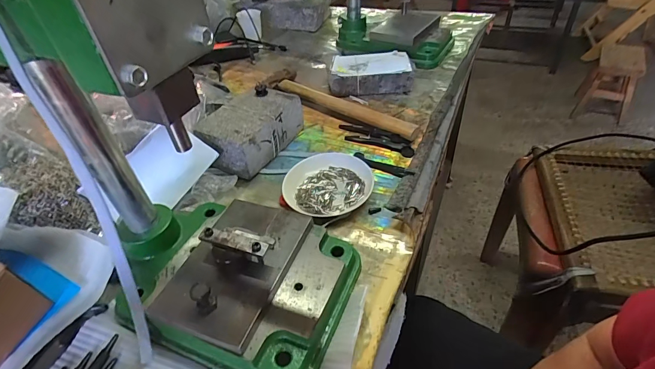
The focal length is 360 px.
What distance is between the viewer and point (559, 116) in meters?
1.328

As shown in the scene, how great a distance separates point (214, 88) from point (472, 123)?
3.432 feet

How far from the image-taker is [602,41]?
145.3 centimetres

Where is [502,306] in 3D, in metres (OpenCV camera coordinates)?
(0.431, 0.300, 0.885)

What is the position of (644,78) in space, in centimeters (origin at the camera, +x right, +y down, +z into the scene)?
(104.5, -34.8, 118.6)

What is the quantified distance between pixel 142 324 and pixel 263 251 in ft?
0.421

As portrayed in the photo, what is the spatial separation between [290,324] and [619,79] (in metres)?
1.431

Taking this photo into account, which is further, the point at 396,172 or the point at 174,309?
the point at 396,172

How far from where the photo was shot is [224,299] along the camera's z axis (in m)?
0.322

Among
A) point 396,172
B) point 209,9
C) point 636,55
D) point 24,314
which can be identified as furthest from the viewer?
point 636,55

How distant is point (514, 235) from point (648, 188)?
0.372 meters

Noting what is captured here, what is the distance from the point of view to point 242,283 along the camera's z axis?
333 millimetres

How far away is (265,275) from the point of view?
0.337 m

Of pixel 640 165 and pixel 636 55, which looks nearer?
pixel 640 165

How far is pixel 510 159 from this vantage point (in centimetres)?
125.3

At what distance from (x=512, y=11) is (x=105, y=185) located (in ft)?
6.604

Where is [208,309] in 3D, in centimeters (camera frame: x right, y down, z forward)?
(-10.4, 10.9, 31.4)

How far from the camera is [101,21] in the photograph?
0.167 metres

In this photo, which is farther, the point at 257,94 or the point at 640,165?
the point at 640,165

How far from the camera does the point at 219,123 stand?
0.515 meters

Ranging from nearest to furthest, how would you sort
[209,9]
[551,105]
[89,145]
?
[89,145] < [209,9] < [551,105]

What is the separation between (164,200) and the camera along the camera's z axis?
0.457m

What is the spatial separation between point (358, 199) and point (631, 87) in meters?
1.249
